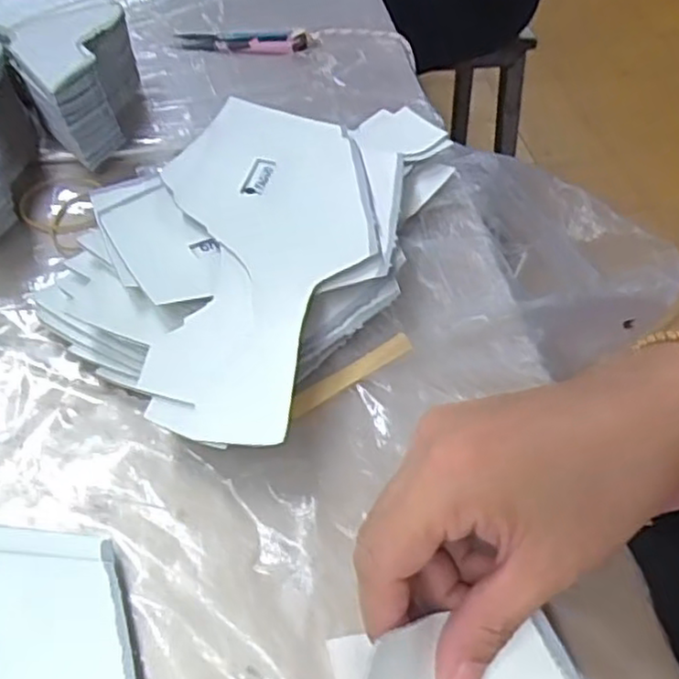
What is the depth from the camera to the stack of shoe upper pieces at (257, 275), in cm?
37.3
